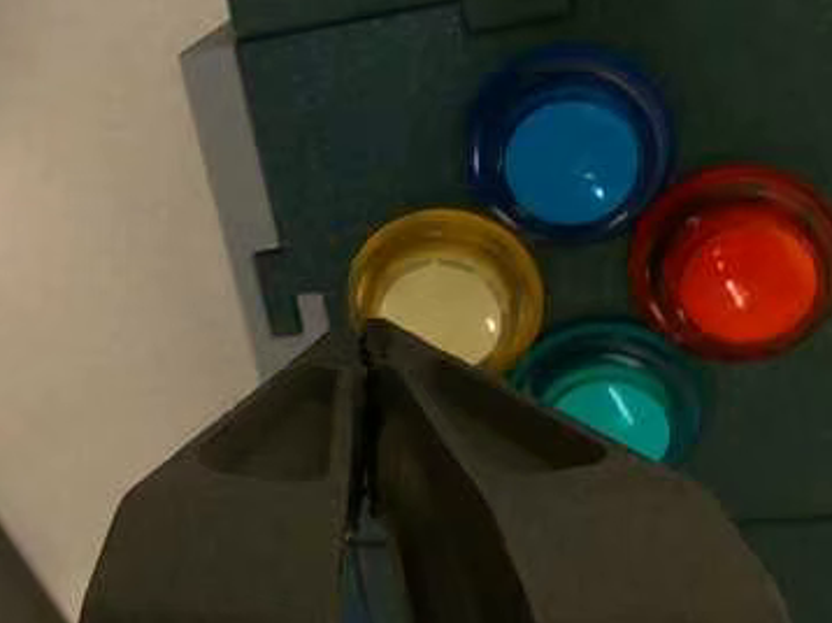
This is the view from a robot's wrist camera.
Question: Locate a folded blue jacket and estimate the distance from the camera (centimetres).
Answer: The camera can't see the folded blue jacket from here.

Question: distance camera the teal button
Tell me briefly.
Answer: Roughly 16.0 centimeters.

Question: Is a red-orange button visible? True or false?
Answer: True.

